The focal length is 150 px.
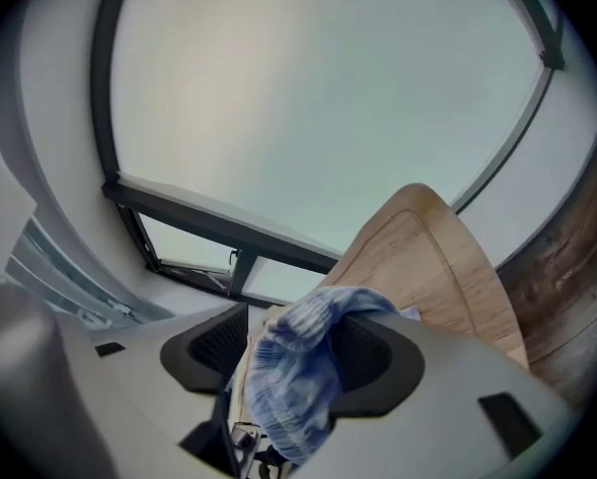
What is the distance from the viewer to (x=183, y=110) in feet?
1.082

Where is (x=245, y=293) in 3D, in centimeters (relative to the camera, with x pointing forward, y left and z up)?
(137.7, 49.4, -52.2)

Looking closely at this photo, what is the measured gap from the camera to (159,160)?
1.494 feet

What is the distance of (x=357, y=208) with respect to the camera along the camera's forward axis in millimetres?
642

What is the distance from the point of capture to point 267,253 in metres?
0.725

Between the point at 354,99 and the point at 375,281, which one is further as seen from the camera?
the point at 354,99

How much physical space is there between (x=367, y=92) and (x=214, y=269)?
1.600 meters

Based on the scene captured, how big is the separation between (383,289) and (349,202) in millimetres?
499

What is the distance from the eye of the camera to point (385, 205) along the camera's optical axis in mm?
221

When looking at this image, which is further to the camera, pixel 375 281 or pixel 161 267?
pixel 161 267

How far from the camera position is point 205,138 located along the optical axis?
1.367ft

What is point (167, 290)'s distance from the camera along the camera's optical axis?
1.093 metres

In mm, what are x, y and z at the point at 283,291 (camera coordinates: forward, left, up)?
(1294, 128, -453)

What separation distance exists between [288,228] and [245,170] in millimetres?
342

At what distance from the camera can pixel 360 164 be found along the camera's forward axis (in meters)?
0.495

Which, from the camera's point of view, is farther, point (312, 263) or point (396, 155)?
point (312, 263)

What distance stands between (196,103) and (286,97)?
0.296m
